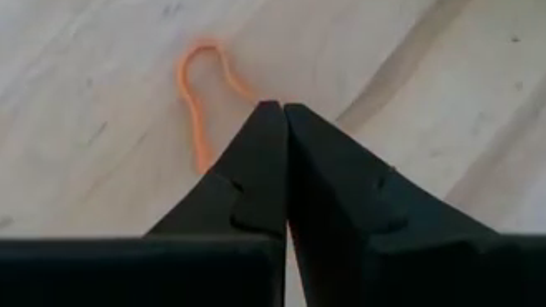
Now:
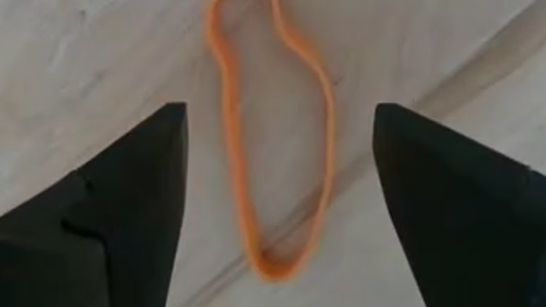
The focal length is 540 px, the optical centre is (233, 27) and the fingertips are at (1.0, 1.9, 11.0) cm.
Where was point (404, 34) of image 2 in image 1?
[315, 75]
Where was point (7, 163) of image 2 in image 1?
[33, 203]
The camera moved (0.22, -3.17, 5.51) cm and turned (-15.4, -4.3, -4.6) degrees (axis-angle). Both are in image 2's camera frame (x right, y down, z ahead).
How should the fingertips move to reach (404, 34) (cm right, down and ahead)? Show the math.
Same point in image 1: (315, 75)
Lens distortion: small
Without the rotation = (315, 75) rotated by (15.4, 4.3, 4.6) degrees = (360, -63)
Parallax in y = -63 - 34 = -97 px
Pixels from centre = -63 - 27 = -90 px
Depth = (focal length * move down - pixels from centre * move ahead) / parallax = (540 * (-3.17) - (-90) * 5.51) / (-97) = (-1711.8 - (-495.9)) / (-97) = -1215.9 / (-97) = 12.5 cm
Right of the camera = (x - centre x) * depth / focal length = (404 - 233) * 12.5 / 540 = 4.0 cm
Down from the camera = (y - centre y) * depth / focal length = (34 - 27) * 12.5 / 540 = 0.2 cm
Offset = (right, down, depth) - fingertips = (4.0, 0.2, 12.5) - (1.0, 1.9, 11.0) = (3.0, -1.7, 1.5) cm
Between the fingers? no
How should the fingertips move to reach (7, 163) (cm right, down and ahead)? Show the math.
Same point in image 1: (33, 203)
Lens distortion: small
Without the rotation = (33, 203) rotated by (15.4, 4.3, 4.6) degrees = (79, 36)
Parallax in y = 36 - 163 = -127 px
Pixels from centre = 36 - 27 = 9 px
Depth = (focal length * move down - pixels from centre * move ahead) / parallax = (540 * (-3.17) - 9 * 5.51) / (-127) = (-1711.8 - 49.59) / (-127) = -1761.39 / (-127) = 13.9 cm
Right of the camera = (x - centre x) * depth / focal length = (7 - 233) * 13.9 / 540 = -5.8 cm
Down from the camera = (y - centre y) * depth / focal length = (163 - 27) * 13.9 / 540 = 3.5 cm
Offset = (right, down, depth) - fingertips = (-5.8, 3.5, 13.9) - (1.0, 1.9, 11.0) = (-6.8, 1.6, 2.9) cm
Between the fingers? no
